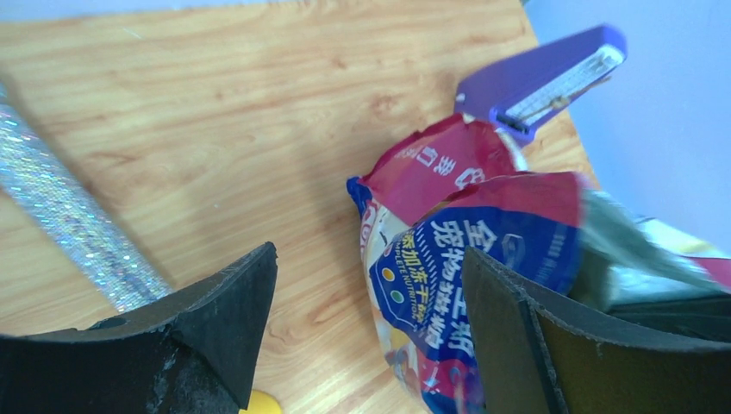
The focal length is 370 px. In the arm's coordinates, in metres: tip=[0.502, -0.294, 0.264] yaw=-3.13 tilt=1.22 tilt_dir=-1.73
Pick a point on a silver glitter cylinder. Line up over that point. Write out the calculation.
Silver glitter cylinder: at (39, 183)
Where the gripper would land: (262, 292)
Offset right in the picture ≈ -0.174 m
Offset up in the picture ≈ 0.067 m
Picture right, in the arm's axes = (cos(yaw), sin(yaw)) = (cos(-3.13), sin(-3.13)) = (-1.000, -0.012)
Picture up, in the arm's axes = (-sin(yaw), cos(yaw)) = (0.012, -1.000)
Move = offset right · picture right + offset up · picture up = -0.174 · (-1.000, -0.012) + 0.067 · (0.012, -1.000) = (0.175, -0.065) m
Goal = tip + move = (0.502, -0.294) + (0.175, -0.065) = (0.677, -0.359) m
Length of the move = √(0.175² + (-0.065)²) = 0.187 m
Lined up before the move (within 0.02 m)? 0.187 ≥ 0.02, so no
